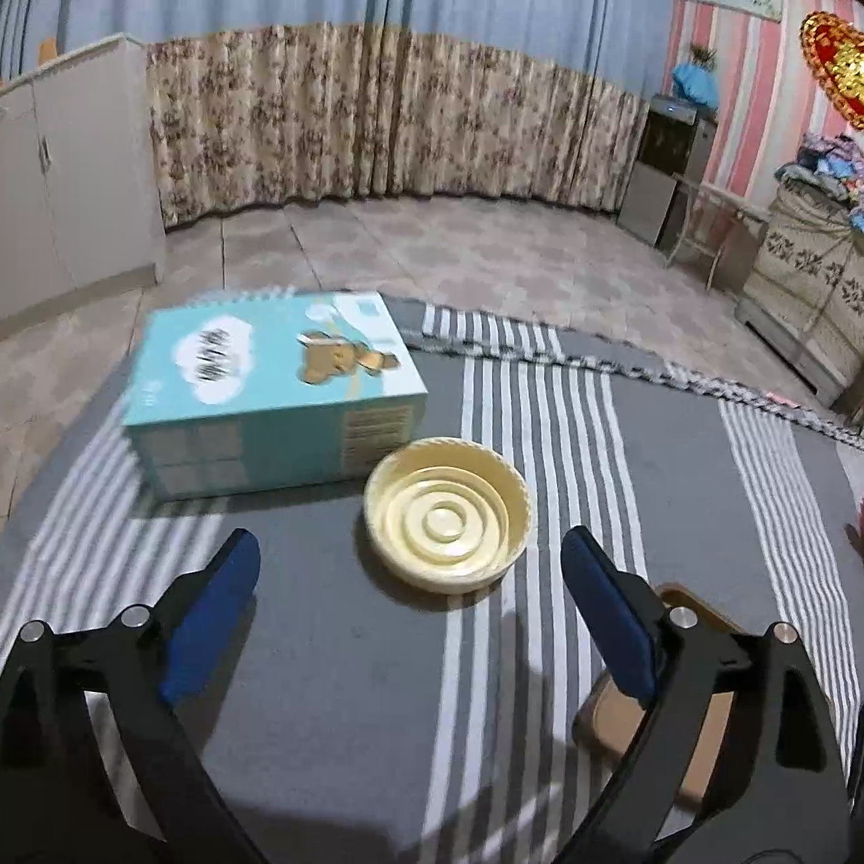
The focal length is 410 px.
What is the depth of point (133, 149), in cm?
84.2
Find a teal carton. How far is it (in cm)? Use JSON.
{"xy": [276, 406], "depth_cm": 12.4}
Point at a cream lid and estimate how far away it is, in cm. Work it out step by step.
Position in the image: (448, 522)
Edge pixels: (363, 516), (532, 516)
Size in pixels = 532 - 363 = 169 px
True size: about 5.8 cm
Distance from the camera = focal length * true size / size in pixels = 410 * 5.8 / 169 = 14.1 cm
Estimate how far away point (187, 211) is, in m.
1.501
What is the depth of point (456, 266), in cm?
140.5
